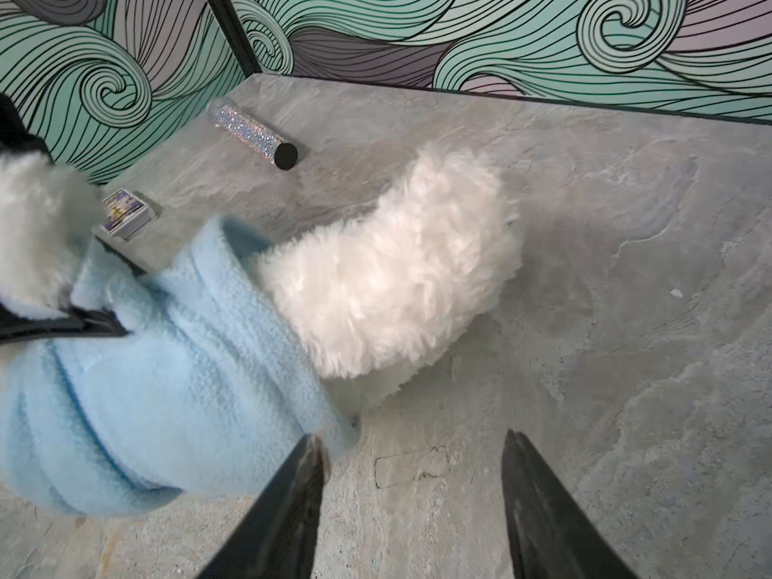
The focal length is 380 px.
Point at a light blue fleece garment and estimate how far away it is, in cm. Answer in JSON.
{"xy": [167, 410], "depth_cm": 13.5}
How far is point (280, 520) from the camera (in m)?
0.07
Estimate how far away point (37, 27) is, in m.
0.55
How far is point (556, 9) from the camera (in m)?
0.49
